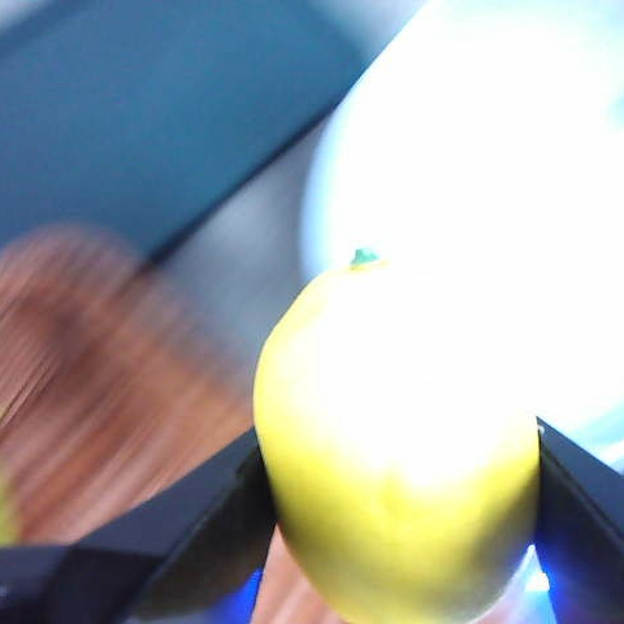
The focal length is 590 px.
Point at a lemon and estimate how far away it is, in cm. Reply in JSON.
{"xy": [398, 449], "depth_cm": 9.4}
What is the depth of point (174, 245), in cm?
33.2
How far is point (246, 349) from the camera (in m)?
0.33
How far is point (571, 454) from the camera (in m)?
0.11
